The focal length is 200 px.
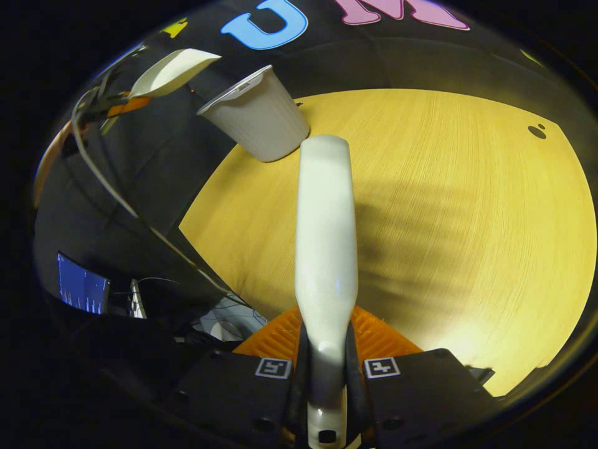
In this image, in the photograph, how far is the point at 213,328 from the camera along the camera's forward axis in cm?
129.5

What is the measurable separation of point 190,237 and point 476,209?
2.357ft

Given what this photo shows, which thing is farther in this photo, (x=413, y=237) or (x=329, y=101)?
(x=329, y=101)

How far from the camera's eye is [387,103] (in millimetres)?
372

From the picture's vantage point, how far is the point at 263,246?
1.268 ft

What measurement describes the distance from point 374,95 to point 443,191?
39.8cm

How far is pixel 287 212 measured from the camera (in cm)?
39.0

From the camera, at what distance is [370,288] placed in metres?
0.241

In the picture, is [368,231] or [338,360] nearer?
[338,360]

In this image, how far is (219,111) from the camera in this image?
32.3 cm

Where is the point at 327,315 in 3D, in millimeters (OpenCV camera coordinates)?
(14, 52, 90)

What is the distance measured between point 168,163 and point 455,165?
1012mm

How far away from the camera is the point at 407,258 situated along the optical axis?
0.757 ft

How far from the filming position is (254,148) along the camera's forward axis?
44.8 cm

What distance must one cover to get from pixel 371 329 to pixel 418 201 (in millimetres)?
235

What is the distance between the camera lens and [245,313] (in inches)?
48.34

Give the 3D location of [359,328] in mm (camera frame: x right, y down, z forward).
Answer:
(33, 68, 95)

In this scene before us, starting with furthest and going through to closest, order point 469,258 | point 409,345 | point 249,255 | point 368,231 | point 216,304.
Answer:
point 216,304, point 249,255, point 368,231, point 469,258, point 409,345

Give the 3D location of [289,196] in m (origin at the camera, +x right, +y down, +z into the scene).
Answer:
(-0.021, -0.065, 0.408)

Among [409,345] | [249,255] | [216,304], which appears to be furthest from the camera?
[216,304]

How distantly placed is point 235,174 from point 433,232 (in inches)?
21.62

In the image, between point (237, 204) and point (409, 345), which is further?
point (237, 204)

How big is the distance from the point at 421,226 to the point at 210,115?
459 millimetres
